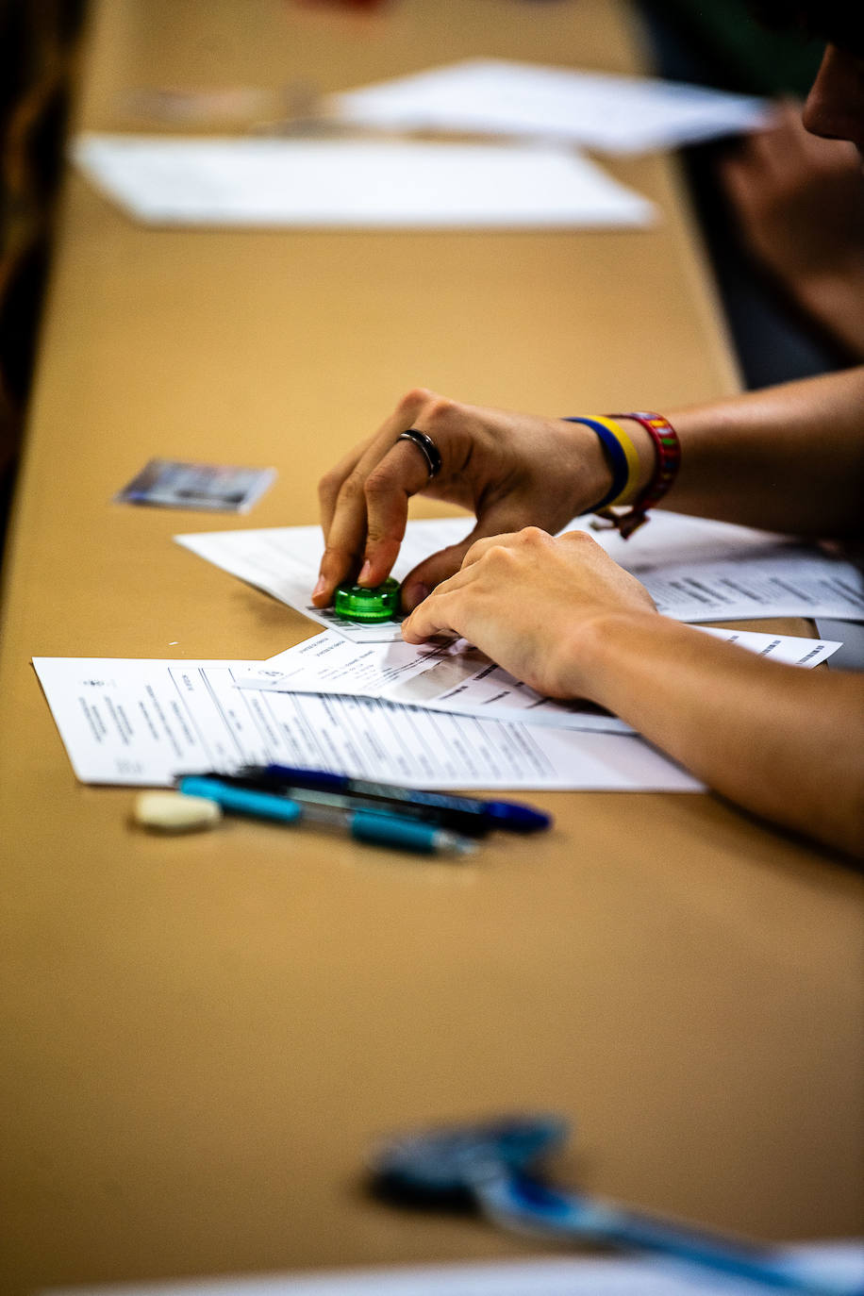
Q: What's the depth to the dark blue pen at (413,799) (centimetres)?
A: 83.4
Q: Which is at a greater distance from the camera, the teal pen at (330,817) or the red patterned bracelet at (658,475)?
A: red patterned bracelet
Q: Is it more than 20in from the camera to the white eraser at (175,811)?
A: yes
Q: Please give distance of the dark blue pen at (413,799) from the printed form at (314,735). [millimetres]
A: 71
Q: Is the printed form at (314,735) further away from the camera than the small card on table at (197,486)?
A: no
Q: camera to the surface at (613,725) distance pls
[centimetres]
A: 90.2
